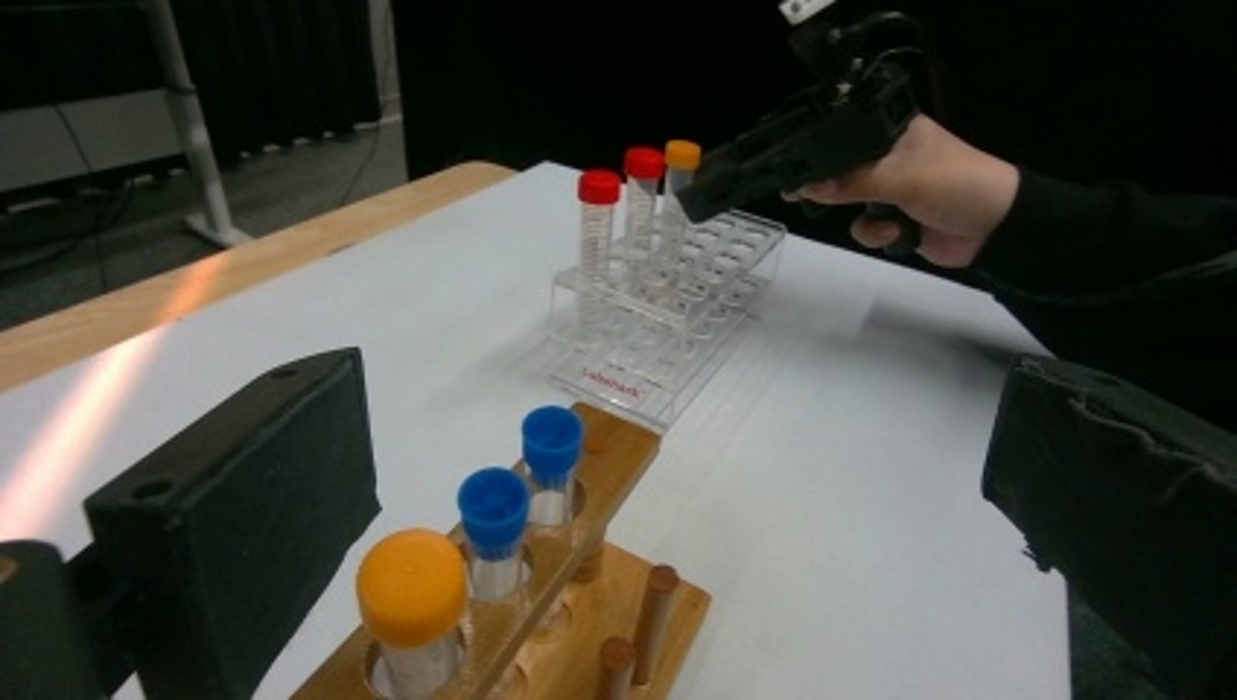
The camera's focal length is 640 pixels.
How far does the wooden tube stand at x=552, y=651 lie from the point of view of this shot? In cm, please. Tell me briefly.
In this image, the depth of the wooden tube stand at x=552, y=651 is roughly 22.8 centimetres.

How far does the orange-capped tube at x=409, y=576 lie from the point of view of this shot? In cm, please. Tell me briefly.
In this image, the depth of the orange-capped tube at x=409, y=576 is roughly 12.4 centimetres.

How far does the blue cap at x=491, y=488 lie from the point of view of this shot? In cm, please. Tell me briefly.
In this image, the depth of the blue cap at x=491, y=488 is roughly 15.0 centimetres.

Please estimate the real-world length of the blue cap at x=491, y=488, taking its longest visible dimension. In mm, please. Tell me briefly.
From one end to the other, the blue cap at x=491, y=488 is roughly 21 millimetres.

